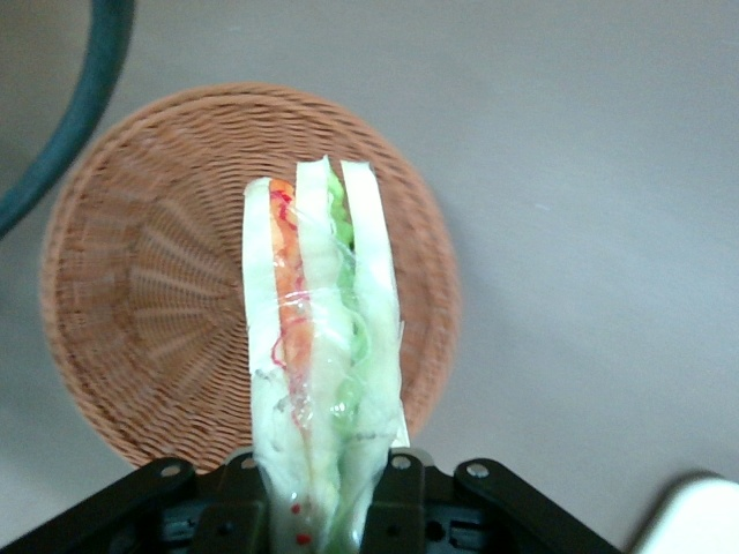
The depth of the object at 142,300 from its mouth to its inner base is 4.3 cm.
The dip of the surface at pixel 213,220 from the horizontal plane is 8°.
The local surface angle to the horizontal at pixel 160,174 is 57°.
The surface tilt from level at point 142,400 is 56°.
